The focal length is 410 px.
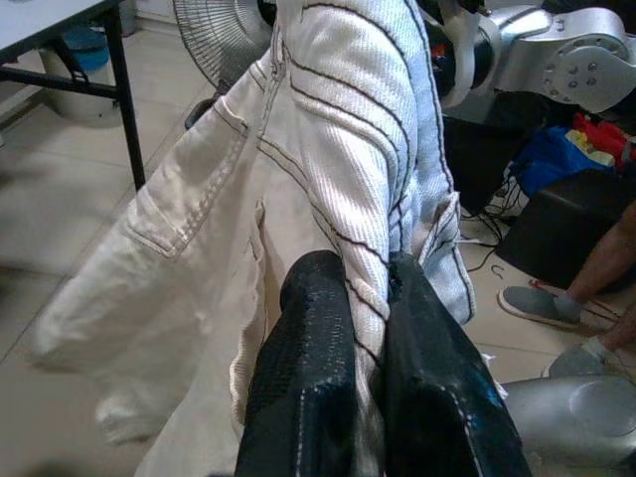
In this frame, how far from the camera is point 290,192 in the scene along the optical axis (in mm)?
114

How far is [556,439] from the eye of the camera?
0.35m

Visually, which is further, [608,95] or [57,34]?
[57,34]

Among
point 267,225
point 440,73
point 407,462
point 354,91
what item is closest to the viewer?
point 407,462

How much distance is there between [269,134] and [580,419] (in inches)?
14.62

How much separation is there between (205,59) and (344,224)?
1.02 m

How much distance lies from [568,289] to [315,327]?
1391mm

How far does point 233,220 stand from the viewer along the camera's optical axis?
0.20m

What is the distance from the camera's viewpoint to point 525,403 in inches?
14.87

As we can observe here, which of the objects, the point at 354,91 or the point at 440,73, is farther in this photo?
the point at 440,73

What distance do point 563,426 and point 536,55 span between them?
31.1 centimetres

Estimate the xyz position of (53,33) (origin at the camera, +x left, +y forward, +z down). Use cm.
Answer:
(38.7, 58.7, -30.2)

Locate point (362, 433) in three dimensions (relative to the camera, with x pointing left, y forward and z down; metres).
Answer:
(-0.007, 0.064, 0.031)

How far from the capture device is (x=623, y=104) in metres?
0.31

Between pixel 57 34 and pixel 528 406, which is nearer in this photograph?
pixel 528 406

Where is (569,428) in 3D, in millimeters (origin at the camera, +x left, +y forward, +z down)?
(-219, 345, 165)

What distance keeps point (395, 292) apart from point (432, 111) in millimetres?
53

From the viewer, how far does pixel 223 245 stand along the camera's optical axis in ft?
0.69

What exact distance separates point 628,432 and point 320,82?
401mm

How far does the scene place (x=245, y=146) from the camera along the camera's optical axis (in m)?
0.19

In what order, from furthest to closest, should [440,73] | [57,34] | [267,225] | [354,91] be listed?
[57,34] > [440,73] > [267,225] > [354,91]

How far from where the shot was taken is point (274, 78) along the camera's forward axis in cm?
14.7

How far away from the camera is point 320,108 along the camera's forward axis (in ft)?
0.29
